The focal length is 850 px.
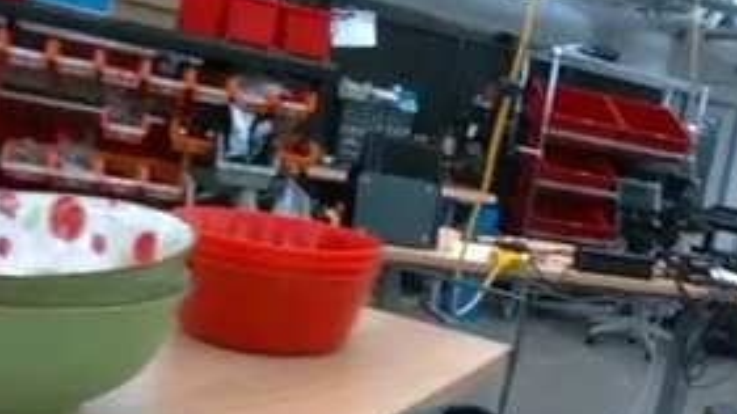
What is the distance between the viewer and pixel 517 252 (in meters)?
2.53

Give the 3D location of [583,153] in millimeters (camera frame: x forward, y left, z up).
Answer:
(4661, -1203, 298)

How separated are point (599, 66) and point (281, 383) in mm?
5056

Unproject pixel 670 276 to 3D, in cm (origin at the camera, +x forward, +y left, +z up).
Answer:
(264.8, -98.0, -22.3)

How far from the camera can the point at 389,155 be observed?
235.8 centimetres

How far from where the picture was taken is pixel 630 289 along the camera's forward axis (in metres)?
2.50

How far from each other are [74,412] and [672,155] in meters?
4.76

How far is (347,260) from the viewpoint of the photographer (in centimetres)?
45.0

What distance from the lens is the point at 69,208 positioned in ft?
1.22

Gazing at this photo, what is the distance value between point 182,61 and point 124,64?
5.21 inches

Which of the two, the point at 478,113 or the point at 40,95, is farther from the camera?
the point at 478,113

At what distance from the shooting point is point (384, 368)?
0.45m

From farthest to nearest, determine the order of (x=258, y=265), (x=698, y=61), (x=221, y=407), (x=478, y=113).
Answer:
(x=698, y=61) > (x=478, y=113) > (x=258, y=265) > (x=221, y=407)

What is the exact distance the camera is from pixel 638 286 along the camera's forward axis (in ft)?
8.26

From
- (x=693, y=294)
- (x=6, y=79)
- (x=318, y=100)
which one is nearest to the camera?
(x=6, y=79)

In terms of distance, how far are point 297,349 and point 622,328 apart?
15.557 ft

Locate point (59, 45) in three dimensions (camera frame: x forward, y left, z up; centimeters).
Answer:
(212.2, 70.6, 36.6)

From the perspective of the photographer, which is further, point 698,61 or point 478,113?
point 698,61

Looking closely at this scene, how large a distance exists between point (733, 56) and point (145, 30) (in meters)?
4.29

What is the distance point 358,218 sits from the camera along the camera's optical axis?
230.8 centimetres

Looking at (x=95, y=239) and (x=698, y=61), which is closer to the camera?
(x=95, y=239)

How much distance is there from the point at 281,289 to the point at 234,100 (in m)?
1.79

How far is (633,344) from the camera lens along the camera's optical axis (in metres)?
4.79
